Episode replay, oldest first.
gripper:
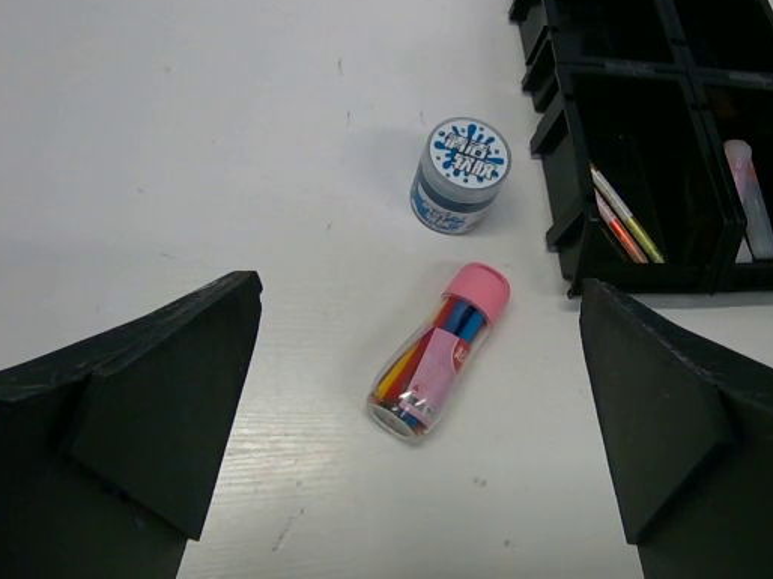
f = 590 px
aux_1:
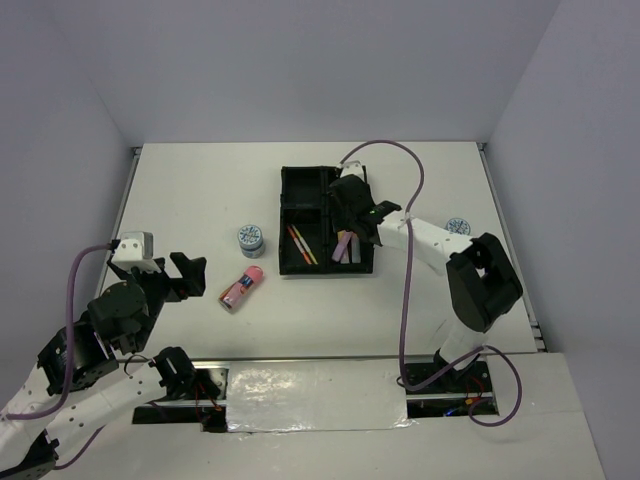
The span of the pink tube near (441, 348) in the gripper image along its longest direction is 12.9 cm.
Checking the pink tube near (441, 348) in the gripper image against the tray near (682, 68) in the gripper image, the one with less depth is the pink tube.
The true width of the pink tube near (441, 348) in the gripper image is 3.9 cm.
